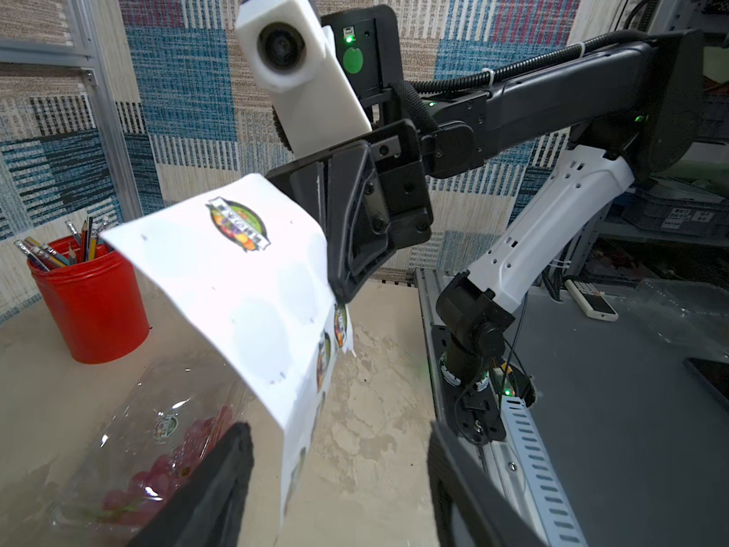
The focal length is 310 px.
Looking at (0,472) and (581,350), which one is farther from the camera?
(581,350)

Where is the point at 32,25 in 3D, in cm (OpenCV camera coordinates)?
(-59.2, -41.4, 48.6)

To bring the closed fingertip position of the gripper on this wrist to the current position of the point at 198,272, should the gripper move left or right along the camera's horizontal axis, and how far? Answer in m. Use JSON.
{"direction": "left", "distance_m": 0.030}

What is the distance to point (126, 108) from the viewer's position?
0.630 meters

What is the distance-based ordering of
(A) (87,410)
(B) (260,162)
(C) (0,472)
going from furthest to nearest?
(B) (260,162)
(A) (87,410)
(C) (0,472)

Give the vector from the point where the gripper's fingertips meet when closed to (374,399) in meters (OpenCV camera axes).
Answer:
(0.019, 0.117, 0.341)

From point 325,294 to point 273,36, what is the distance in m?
0.121

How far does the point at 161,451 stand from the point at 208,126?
584mm

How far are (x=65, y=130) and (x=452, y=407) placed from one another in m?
0.855

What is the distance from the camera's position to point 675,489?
0.389m

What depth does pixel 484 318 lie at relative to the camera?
0.393 meters

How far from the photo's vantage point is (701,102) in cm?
32.4

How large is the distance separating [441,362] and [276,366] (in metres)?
0.456

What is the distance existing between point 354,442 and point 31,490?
1.115 feet

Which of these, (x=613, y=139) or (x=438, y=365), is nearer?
(x=613, y=139)

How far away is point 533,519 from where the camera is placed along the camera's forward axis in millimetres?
341

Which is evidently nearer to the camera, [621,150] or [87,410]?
[621,150]

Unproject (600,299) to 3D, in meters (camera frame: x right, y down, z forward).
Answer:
(0.494, 0.051, 0.689)

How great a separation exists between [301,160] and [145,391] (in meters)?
0.405

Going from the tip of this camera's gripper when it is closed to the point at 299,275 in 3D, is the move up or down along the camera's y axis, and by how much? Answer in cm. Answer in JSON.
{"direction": "up", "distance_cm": 4.7}

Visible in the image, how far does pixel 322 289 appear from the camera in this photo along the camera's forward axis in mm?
110

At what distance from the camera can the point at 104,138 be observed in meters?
0.642

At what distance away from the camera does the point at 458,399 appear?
0.443 meters

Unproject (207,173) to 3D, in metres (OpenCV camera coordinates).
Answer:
(-0.372, -0.219, 0.686)

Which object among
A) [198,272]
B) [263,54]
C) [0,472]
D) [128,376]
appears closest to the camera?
[198,272]

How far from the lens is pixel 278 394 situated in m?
0.071

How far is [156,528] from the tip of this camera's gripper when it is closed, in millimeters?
50
